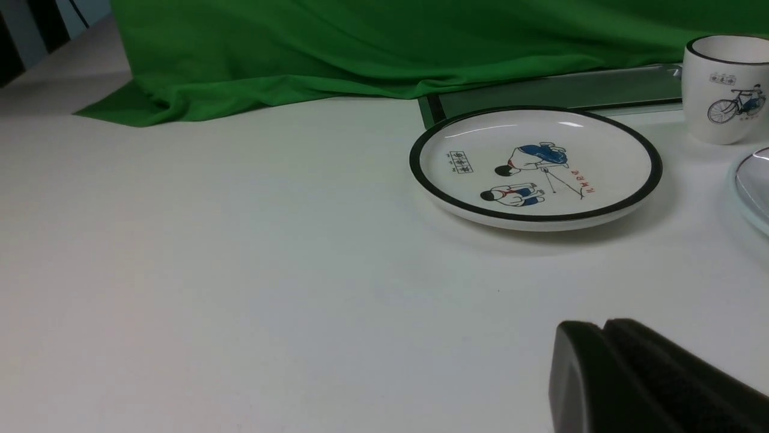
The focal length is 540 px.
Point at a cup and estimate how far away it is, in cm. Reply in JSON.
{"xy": [724, 79], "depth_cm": 42.1}
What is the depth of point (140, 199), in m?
0.459
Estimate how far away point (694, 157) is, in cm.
45.1
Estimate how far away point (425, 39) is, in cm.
60.0
